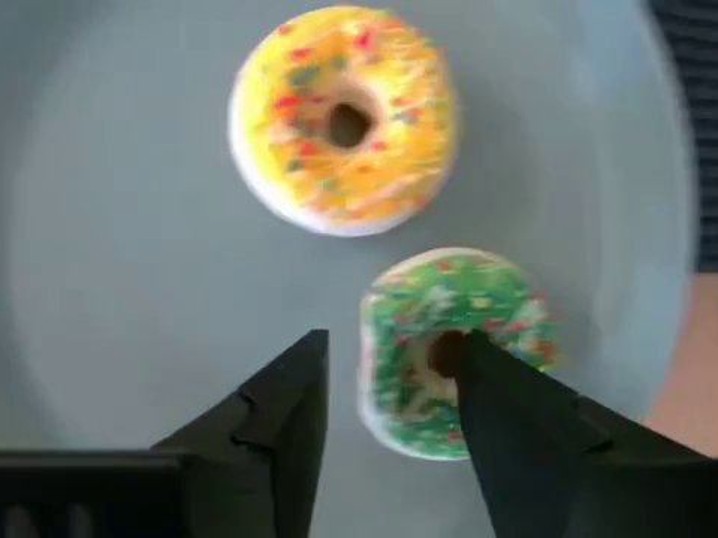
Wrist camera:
Query: Which sits closer to the camera, the small green sprinkled donut @ (450, 351) or the sage-green plate @ (99, 224), in this frame?
A: the sage-green plate
B: the small green sprinkled donut
Result: B
Query: how far is it the sage-green plate @ (99, 224) to the spot at pixel (20, 248)
A: 14.8 cm
B: 4.0 cm
C: 7.7 cm
D: 2.0 cm
Result: D
Query: If you measured from the camera, how much farther would the spot at pixel (551, 245) be than the yellow donut @ (341, 115)?
A: 0.5 cm
B: 2.0 cm
C: 1.0 cm
Result: B
Query: Any idea how far the spot at pixel (551, 245) is from the yellow donut @ (341, 115)?
A: 1.9 cm
B: 6.7 cm
C: 3.6 cm
Result: B
Query: distance from camera to the spot at pixel (714, 118)?
A: 8.3 cm
B: 13.8 cm
Result: B
Query: I need the actual distance from the spot at pixel (325, 402) to the spot at pixel (86, 492), not the on-screen one.
A: 6.2 cm
B: 55.6 cm
C: 12.9 cm
D: 26.8 cm
Result: A
Query: What's the camera depth reading for the spot at pixel (20, 248)?
A: 3.2 cm
B: 12.4 cm
C: 24.4 cm
D: 6.3 cm
Result: B
Query: Can you estimate how far the small green sprinkled donut @ (450, 351) is from the spot at pixel (311, 283)?
A: 4.4 cm
B: 6.4 cm
Result: A
